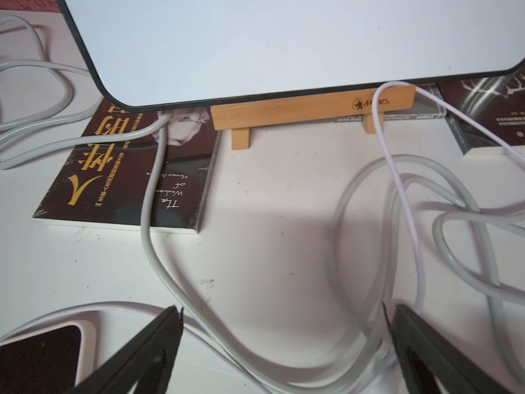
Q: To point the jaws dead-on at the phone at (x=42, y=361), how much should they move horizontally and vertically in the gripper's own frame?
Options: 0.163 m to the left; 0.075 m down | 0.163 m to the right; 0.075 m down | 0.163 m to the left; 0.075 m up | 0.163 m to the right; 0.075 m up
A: 0.163 m to the left; 0.075 m down
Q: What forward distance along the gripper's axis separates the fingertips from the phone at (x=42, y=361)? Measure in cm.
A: 2.2 cm.
